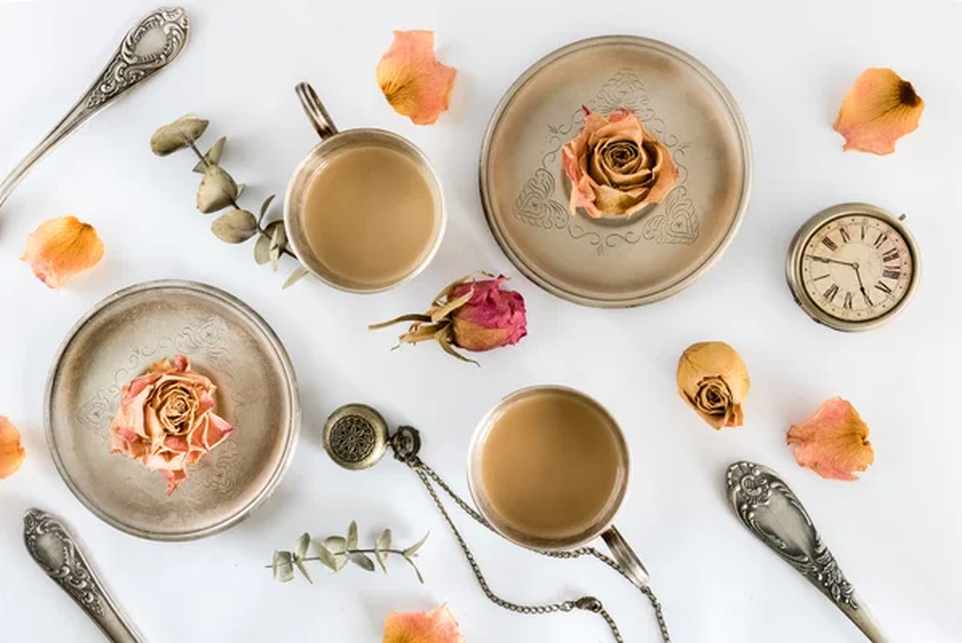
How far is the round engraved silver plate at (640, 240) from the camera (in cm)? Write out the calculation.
Edges: (477, 170), (751, 170)
Real size ≈ 11.6 cm
Size in pixels = 751 − 477 = 274 px
Focal length ≈ 1190 px
Depth = focal length × real size ÷ size in pixels = 1190 × 11.6 ÷ 274 = 50.4 cm
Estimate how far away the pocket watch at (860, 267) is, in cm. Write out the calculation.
Edges: (785, 269), (920, 268)
Real size ≈ 5.7 cm
Size in pixels = √((920 − 785)² + (269 − 268)²) = 135 px
Depth = focal length × real size ÷ size in pixels = 1190 × 5.7 ÷ 135 = 50.2 cm
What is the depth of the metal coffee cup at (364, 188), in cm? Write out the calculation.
Edges: (309, 83), (310, 273)
Real size ≈ 7.9 cm
Size in pixels = √((310 − 309)² + (273 − 83)²) = 190 px
Depth = focal length × real size ÷ size in pixels = 1190 × 7.9 ÷ 190 = 49.5 cm
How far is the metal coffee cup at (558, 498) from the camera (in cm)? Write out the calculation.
Edges: (504, 398), (647, 584)
Real size ≈ 9.7 cm
Size in pixels = √((647 − 504)² + (584 − 398)²) = 235 px
Depth = focal length × real size ÷ size in pixels = 1190 × 9.7 ÷ 235 = 49.1 cm
